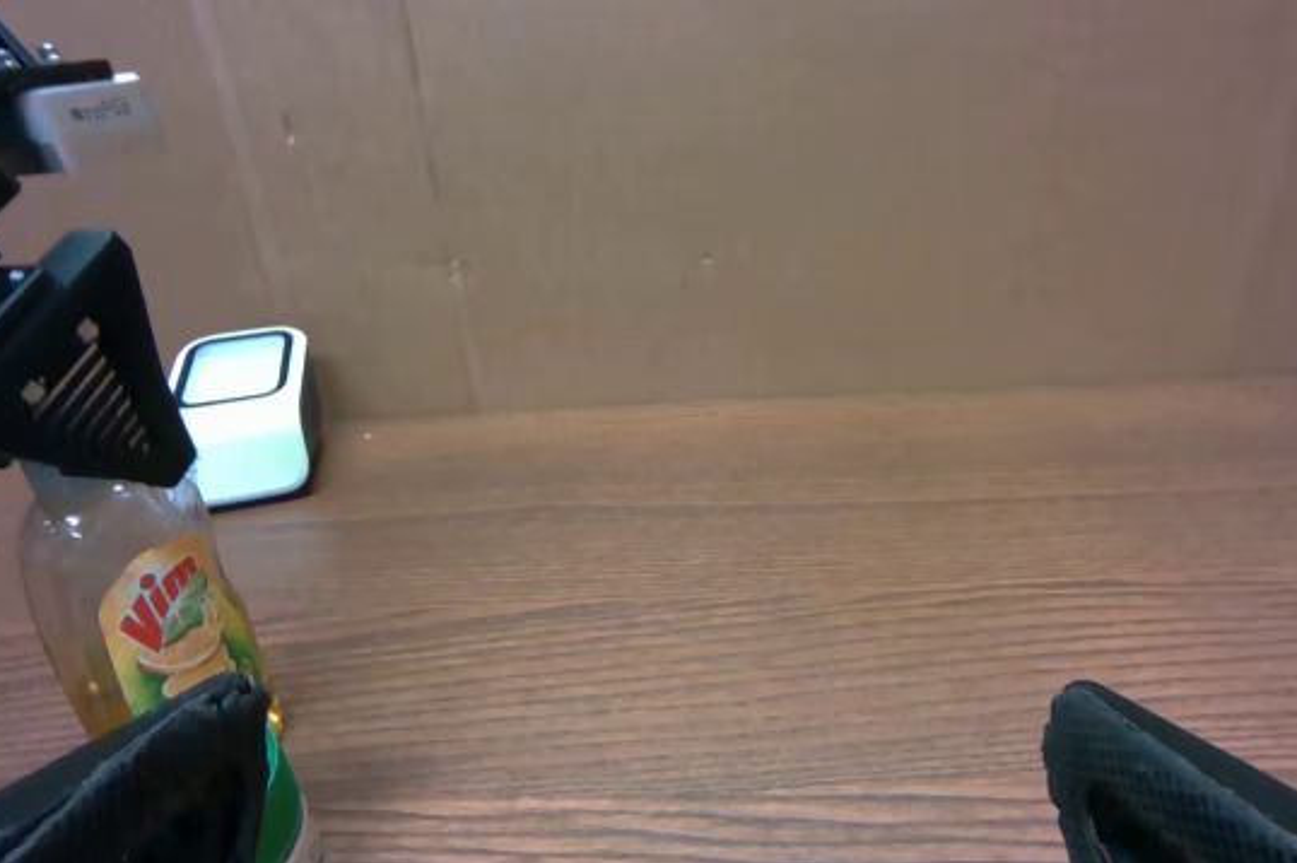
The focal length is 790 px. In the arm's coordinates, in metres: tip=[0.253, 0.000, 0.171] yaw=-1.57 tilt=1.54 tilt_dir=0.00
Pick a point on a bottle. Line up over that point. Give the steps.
Bottle: pixel (136, 603)
Spot straight below the gripper: below the picture
Gap right in the picture ≈ -0.181 m
Gap up in the picture ≈ 0.131 m
Picture right, in the arm's axes = (cos(yaw), sin(yaw)) = (cos(-1.57), sin(-1.57)) = (0.001, -1.000)
Picture up, in the arm's axes = (-sin(yaw), cos(yaw)) = (1.000, 0.001)
Move = gap right * picture right + gap up * picture up = -0.181 * (0.001, -1.000) + 0.131 * (1.000, 0.001) = (0.131, 0.181) m
Target = tip + move = (0.253, 0.000) + (0.131, 0.181) = (0.384, 0.181) m
Distance to move = sqrt(0.131^2 + 0.181^2) = 0.223 m
Lined up before the move (within 0.02 m)? 0.223 >= 0.02, so no
